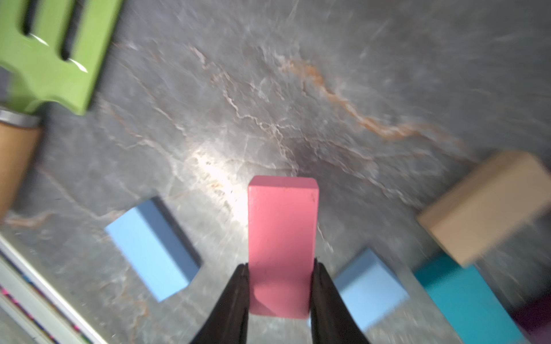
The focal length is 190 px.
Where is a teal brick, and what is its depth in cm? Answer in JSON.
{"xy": [465, 300], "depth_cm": 11.4}
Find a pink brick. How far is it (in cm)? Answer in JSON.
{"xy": [283, 238], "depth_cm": 7.9}
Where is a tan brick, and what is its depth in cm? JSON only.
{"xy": [488, 208], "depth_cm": 10.4}
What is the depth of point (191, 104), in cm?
12.0
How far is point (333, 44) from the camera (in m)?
0.107
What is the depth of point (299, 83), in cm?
11.3
